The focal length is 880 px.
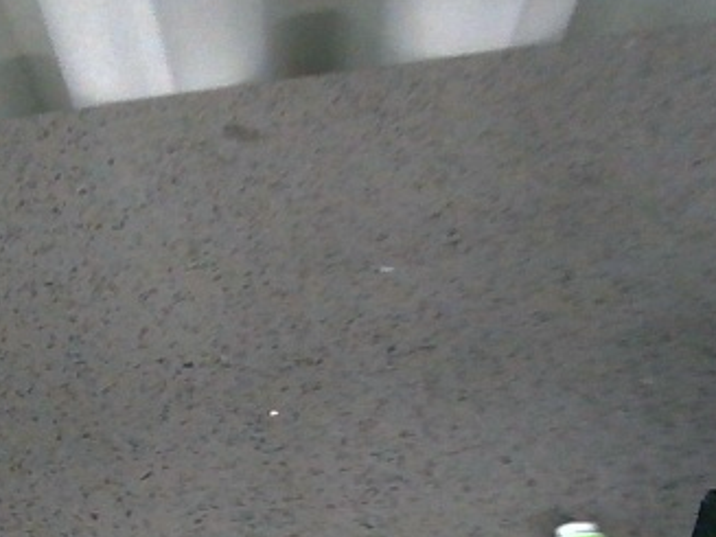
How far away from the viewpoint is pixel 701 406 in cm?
31.2

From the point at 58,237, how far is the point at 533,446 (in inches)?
7.67

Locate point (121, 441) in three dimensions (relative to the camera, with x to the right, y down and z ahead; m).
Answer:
(-0.081, 0.059, 0.291)

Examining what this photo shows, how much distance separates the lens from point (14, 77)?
0.423m

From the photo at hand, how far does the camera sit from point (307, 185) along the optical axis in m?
0.356

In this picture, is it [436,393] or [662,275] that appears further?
[662,275]

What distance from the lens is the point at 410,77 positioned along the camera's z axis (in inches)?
15.35

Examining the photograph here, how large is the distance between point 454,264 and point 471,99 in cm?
8.4

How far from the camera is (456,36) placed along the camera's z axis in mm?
389

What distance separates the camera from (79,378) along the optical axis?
30.3 centimetres

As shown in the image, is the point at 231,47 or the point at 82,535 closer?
the point at 82,535

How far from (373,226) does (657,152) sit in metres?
0.122

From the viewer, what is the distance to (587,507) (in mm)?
289

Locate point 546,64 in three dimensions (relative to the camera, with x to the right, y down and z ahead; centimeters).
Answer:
(8.0, -8.7, 39.8)

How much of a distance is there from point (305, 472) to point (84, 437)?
0.078m

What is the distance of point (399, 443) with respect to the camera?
0.297 meters

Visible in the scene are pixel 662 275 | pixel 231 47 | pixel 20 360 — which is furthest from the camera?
pixel 231 47

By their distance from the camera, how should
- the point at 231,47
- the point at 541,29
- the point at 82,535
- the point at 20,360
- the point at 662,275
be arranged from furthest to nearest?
the point at 541,29
the point at 231,47
the point at 662,275
the point at 20,360
the point at 82,535

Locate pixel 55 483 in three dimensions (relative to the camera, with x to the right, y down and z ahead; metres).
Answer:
(-0.102, 0.072, 0.281)

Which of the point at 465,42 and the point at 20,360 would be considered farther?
the point at 465,42

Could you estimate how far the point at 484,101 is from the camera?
1.262ft

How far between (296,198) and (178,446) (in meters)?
0.113

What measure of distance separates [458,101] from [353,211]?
0.073 m
